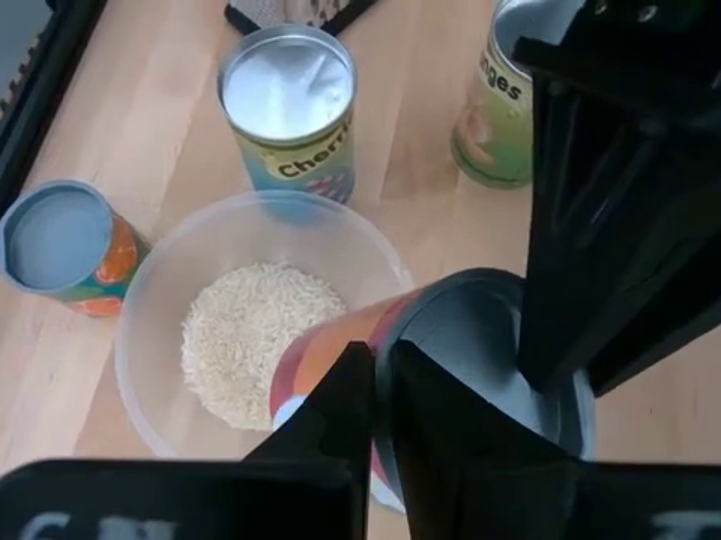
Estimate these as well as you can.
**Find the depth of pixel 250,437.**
10.3in.

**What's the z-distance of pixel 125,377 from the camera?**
10.7in.

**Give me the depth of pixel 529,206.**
12.7in.

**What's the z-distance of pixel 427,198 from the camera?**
12.7in.

